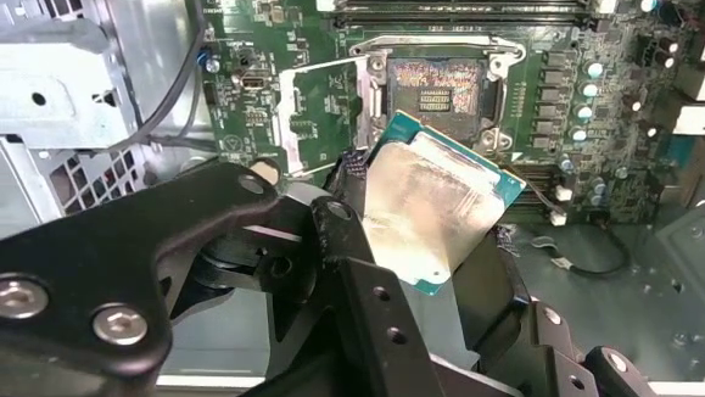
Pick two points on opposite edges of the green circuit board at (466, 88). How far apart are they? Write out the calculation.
Physical span ≈ 28.2 cm
Edges: (206, 88), (671, 88)
Span in pixels = 671 − 206 = 465 px
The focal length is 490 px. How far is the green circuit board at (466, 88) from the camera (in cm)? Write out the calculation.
Distance from the camera = focal length × physical span / span in pixels = 490 × 28.2 / 465 = 29.7 cm
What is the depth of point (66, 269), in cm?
6.4
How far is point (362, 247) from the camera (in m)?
0.103
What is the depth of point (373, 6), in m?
0.266
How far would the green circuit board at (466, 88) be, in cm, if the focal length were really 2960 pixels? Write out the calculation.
Distance from the camera = focal length × physical span / span in pixels = 2960 × 28.2 / 465 = 179.5 cm
